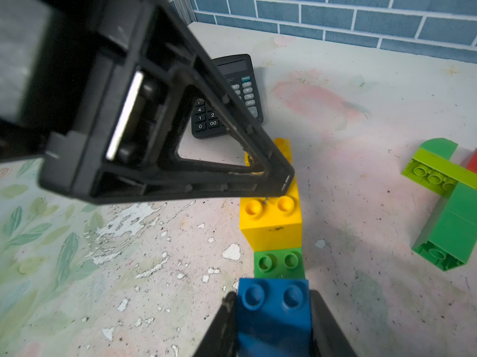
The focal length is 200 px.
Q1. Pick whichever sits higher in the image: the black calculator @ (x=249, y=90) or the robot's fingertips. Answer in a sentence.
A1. The black calculator @ (x=249, y=90) is higher in the image.

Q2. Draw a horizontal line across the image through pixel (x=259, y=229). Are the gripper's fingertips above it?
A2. No.

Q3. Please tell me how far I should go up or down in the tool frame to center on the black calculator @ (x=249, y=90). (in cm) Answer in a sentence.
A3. For the arm to point straight at the black calculator @ (x=249, y=90), its up/down shift in gripper coordinates is 6.8 centimetres up.

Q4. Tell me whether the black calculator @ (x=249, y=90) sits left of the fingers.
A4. yes

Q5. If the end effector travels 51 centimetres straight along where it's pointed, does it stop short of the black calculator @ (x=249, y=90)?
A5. no

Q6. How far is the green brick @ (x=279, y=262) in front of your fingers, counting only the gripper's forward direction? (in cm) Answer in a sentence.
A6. Looking down the gripper's axis, the fingertips are behind the green brick @ (x=279, y=262) by 2.4 centimetres.

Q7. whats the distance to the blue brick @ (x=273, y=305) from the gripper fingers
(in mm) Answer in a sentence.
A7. The distance separating the blue brick @ (x=273, y=305) from the fingertips is 16 millimetres.

